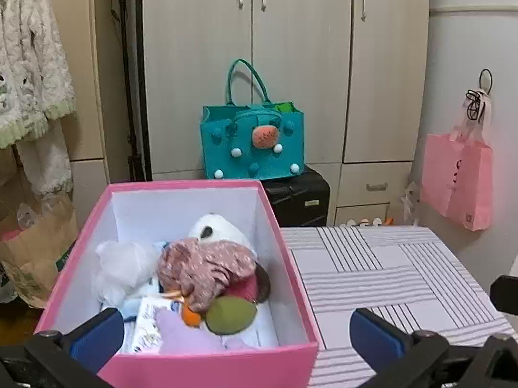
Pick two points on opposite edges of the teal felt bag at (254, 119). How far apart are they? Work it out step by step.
Real span ≈ 27.9 cm
Edges: (203, 119), (303, 119)
Apparent span = 303 − 203 = 100 px
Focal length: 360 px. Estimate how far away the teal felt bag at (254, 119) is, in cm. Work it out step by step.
Depth = focal length × real span ÷ apparent span = 360 × 27.9 ÷ 100 = 100.4 cm
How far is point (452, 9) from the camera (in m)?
0.907
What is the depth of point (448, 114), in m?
1.057
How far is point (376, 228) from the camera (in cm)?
56.4
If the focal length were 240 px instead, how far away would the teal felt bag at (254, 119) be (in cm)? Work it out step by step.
Depth = focal length × real span ÷ apparent span = 240 × 27.9 ÷ 100 = 67.0 cm
